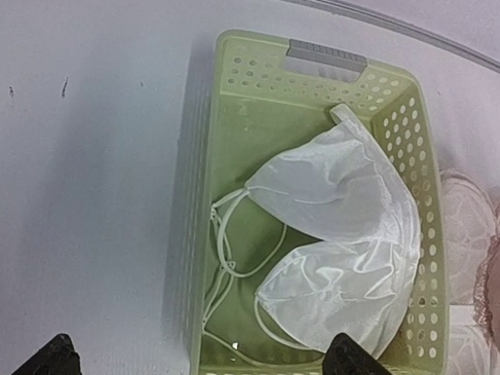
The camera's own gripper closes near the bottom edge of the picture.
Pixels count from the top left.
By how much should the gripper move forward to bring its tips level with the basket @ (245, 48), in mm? About 252 mm, forward only.
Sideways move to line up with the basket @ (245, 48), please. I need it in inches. 1.4 in to the right, approximately.
